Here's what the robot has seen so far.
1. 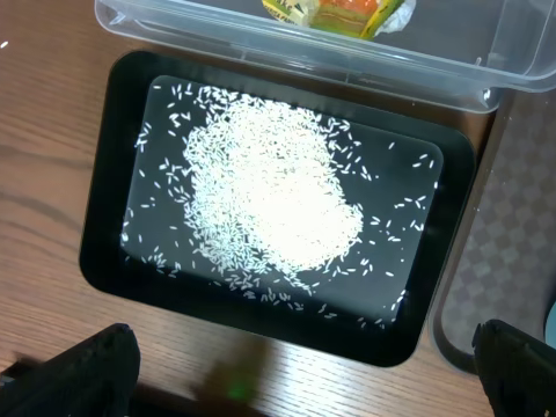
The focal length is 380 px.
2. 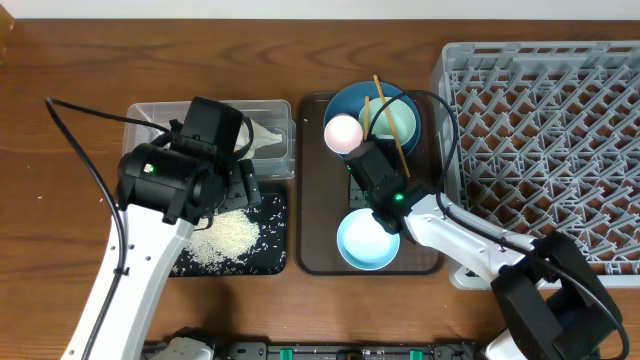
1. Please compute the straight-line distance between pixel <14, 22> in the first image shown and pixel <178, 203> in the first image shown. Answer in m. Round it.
0.20
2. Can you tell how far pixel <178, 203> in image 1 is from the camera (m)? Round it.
0.33
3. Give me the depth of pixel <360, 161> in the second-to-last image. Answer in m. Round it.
0.30
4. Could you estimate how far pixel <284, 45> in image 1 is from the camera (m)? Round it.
0.27
